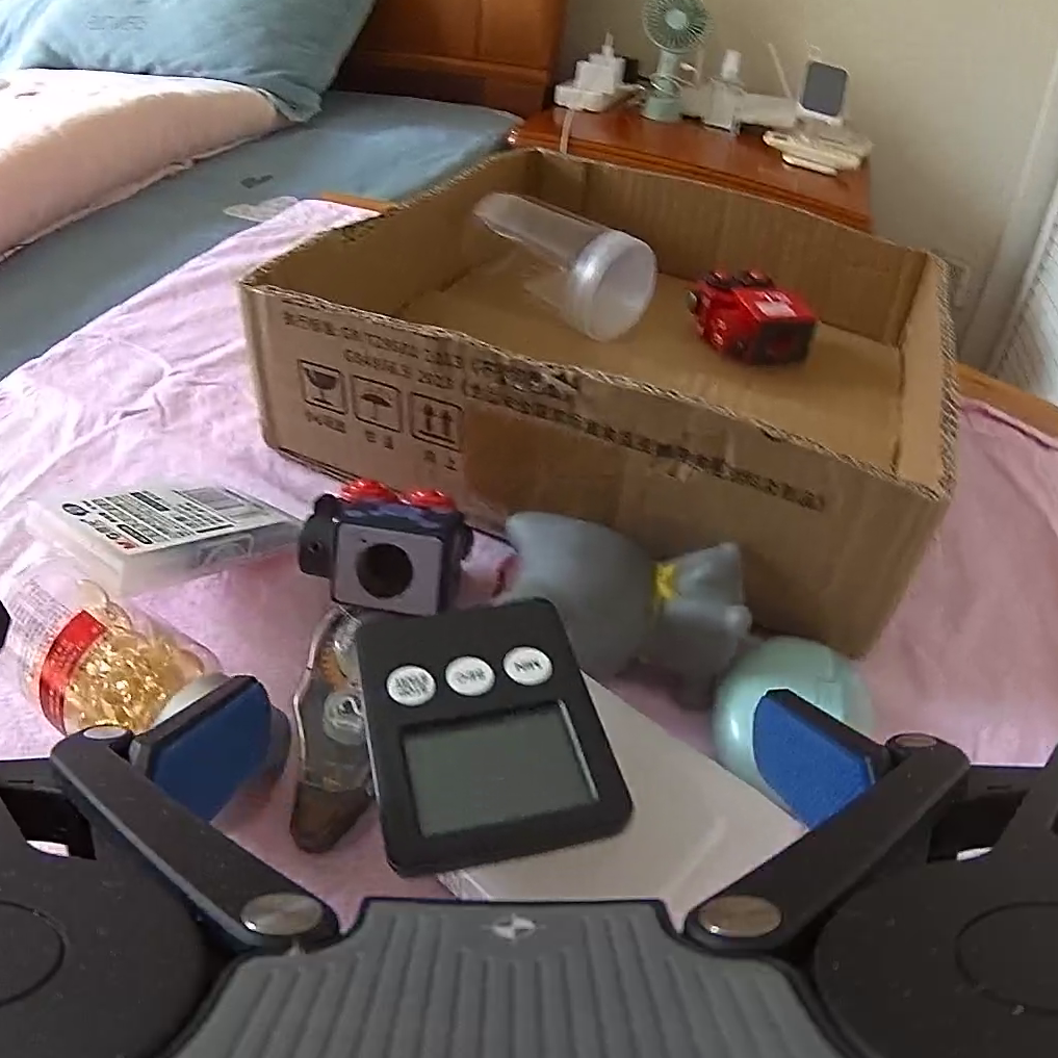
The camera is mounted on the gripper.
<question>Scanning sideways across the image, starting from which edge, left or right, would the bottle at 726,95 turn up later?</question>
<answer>left</answer>
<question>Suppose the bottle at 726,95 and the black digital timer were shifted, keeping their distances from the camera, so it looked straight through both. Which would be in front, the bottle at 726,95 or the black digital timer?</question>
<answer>the black digital timer</answer>
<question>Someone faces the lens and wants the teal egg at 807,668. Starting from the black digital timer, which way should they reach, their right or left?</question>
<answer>left</answer>
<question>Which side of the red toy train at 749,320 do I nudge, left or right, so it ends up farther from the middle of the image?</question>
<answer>left</answer>
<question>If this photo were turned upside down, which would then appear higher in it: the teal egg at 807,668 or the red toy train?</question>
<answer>the teal egg</answer>
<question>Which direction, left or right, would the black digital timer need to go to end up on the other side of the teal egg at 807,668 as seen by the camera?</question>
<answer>right</answer>
